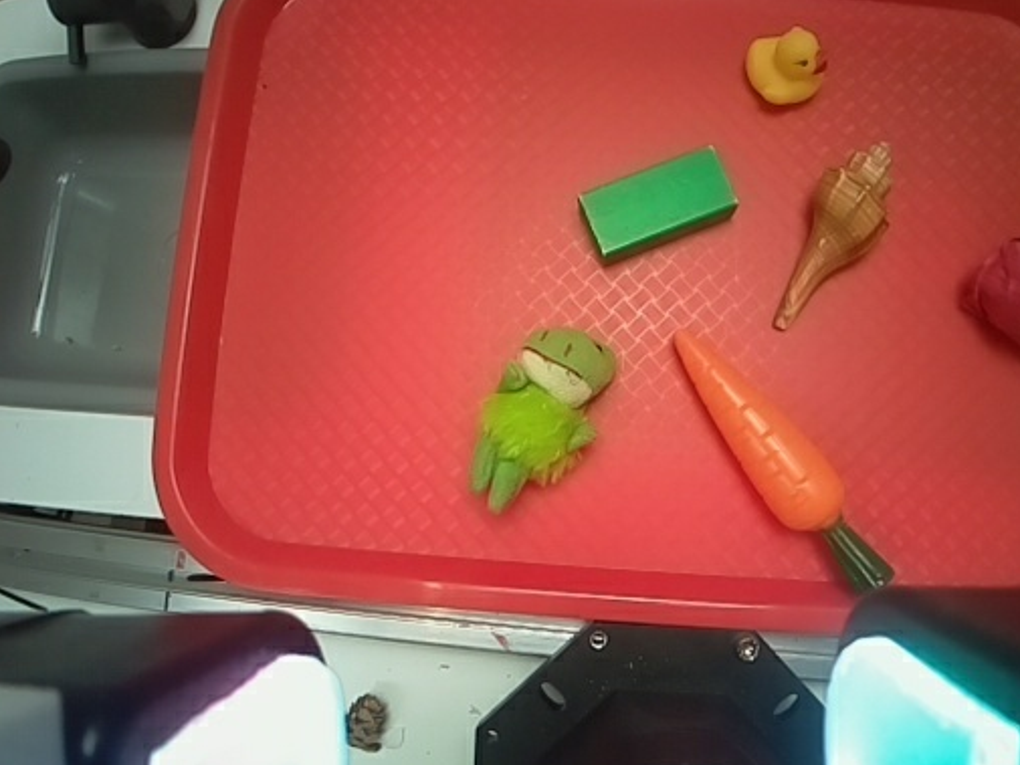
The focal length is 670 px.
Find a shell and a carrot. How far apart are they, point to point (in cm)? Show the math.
Shell: at (843, 227), depth ~ 26.3 cm
Carrot: at (760, 436), depth ~ 25.7 cm
Offset across the image ~ 9.1 cm
Depth offset = 26.3 - 25.7 = 0.6 cm
Total distance = sqrt(offset across the image**2 + depth offset**2) = sqrt(9.1**2 + 0.6**2) = 9.1 cm
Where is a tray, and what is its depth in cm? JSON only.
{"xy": [182, 283], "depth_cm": 27.9}
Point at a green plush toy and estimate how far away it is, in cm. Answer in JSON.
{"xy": [538, 416], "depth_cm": 24.6}
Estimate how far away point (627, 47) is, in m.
0.298
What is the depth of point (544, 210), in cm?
29.0
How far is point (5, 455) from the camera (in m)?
0.292
